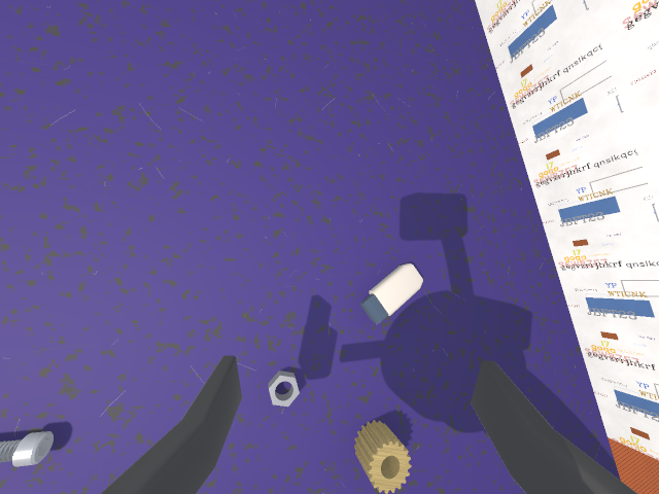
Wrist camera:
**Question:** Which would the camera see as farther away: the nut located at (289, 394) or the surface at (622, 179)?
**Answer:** The surface at (622, 179)

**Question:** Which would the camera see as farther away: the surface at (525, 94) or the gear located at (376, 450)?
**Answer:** The surface at (525, 94)

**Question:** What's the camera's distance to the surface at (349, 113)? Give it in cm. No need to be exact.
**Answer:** Roughly 19 cm

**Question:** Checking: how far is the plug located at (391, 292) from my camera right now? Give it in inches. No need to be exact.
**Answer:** Roughly 7 in

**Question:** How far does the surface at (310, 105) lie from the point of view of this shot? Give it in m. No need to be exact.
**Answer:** Roughly 0.18 m

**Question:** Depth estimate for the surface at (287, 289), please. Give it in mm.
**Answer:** Roughly 163 mm

